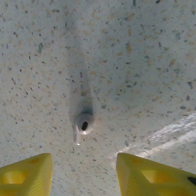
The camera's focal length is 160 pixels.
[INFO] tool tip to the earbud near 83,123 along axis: 2.6cm
